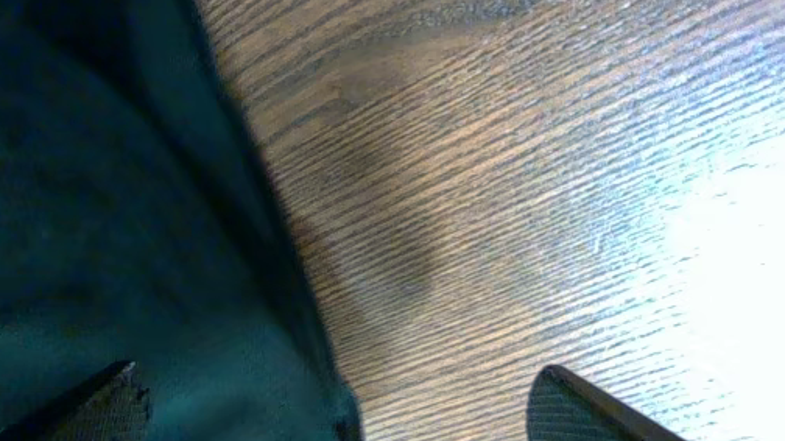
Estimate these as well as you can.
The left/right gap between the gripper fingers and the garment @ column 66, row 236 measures 8.1 cm left.
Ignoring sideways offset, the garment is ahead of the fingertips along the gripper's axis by 6.0 cm.
